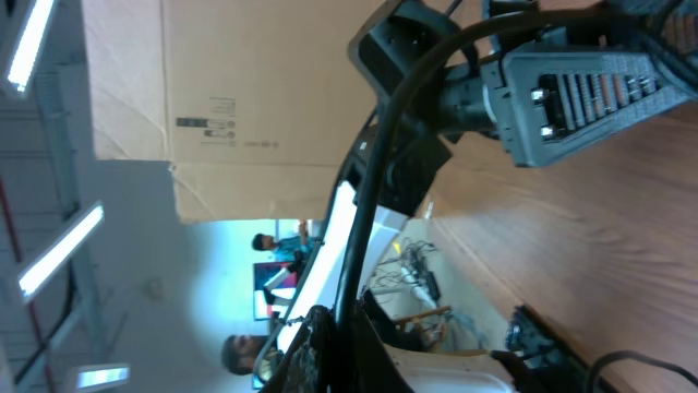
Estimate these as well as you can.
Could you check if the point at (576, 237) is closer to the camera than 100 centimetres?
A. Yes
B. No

A

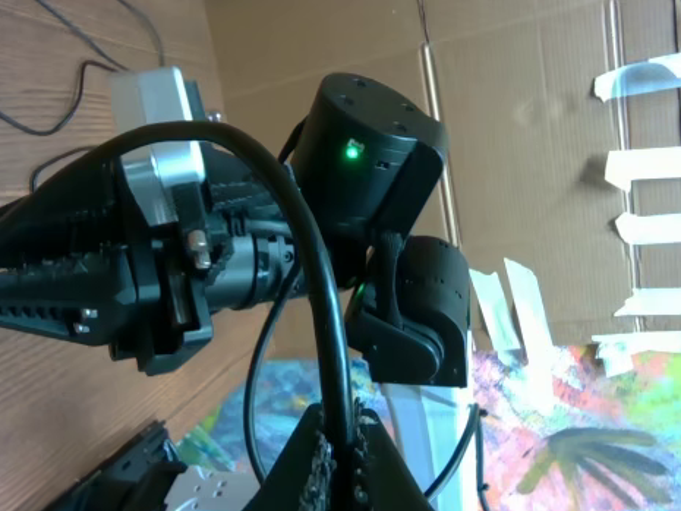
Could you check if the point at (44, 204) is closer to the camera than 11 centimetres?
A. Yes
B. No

B

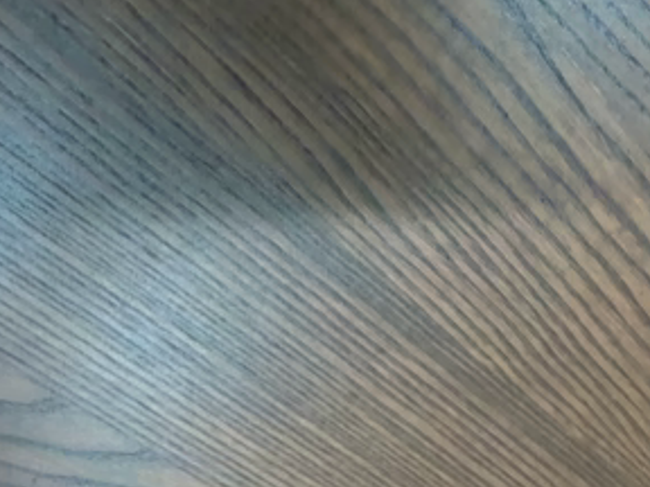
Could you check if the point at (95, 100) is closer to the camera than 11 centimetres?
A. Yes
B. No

B

